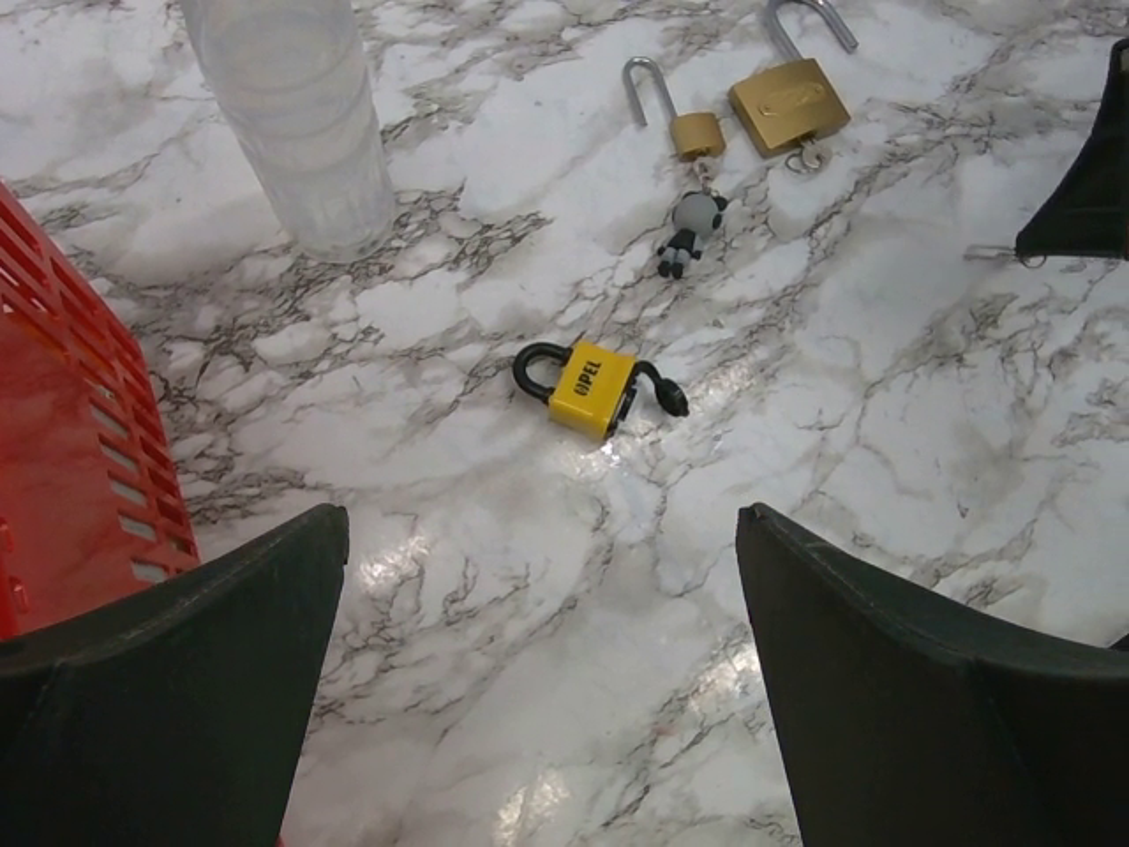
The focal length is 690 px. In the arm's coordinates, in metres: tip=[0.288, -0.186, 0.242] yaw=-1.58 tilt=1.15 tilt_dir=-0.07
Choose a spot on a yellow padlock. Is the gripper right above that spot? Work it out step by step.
Yellow padlock: pixel (590, 397)
Where the gripper would land: (502, 582)
Offset right in the image: about 0.043 m
Offset up in the image: about 0.093 m
Image right, in the arm's axes = (cos(yaw), sin(yaw)) = (cos(-1.58), sin(-1.58)) = (-0.009, -1.000)
Image up, in the arm's axes = (-sin(yaw), cos(yaw)) = (1.000, -0.009)
Move = offset right * image right + offset up * image up = 0.043 * (-0.009, -1.000) + 0.093 * (1.000, -0.009) = (0.093, -0.044) m
Goal = tip + move = (0.288, -0.186) + (0.093, -0.044) = (0.381, -0.230) m
Distance to move = sqrt(0.093^2 + (-0.044)^2) = 0.103 m
Lined up (within 0.02 m)? 0.103 >= 0.02, so no
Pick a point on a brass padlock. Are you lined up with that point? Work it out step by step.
Brass padlock: pixel (785, 104)
Where the gripper would land: (502, 582)
Offset right in the image: about 0.173 m
Offset up in the image: about 0.299 m
Image right, in the arm's axes = (cos(yaw), sin(yaw)) = (cos(-1.58), sin(-1.58)) = (-0.009, -1.000)
Image up, in the arm's axes = (-sin(yaw), cos(yaw)) = (1.000, -0.009)
Move = offset right * image right + offset up * image up = 0.173 * (-0.009, -1.000) + 0.299 * (1.000, -0.009) = (0.297, -0.176) m
Goal = tip + move = (0.288, -0.186) + (0.297, -0.176) = (0.585, -0.362) m
Distance to move = sqrt(0.297^2 + (-0.176)^2) = 0.345 m
Lined up (within 0.02 m)? 0.345 >= 0.02, so no
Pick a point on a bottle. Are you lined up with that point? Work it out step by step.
Bottle: pixel (284, 69)
Where the gripper would land: (502, 582)
Offset right in the image: about -0.091 m
Offset up in the image: about 0.178 m
Image right, in the arm's axes = (cos(yaw), sin(yaw)) = (cos(-1.58), sin(-1.58)) = (-0.009, -1.000)
Image up, in the arm's axes = (-sin(yaw), cos(yaw)) = (1.000, -0.009)
Move = offset right * image right + offset up * image up = -0.091 * (-0.009, -1.000) + 0.178 * (1.000, -0.009) = (0.179, 0.089) m
Goal = tip + move = (0.288, -0.186) + (0.179, 0.089) = (0.467, -0.097) m
Distance to move = sqrt(0.179^2 + 0.089^2) = 0.200 m
Lined up (within 0.02 m)? 0.200 >= 0.02, so no
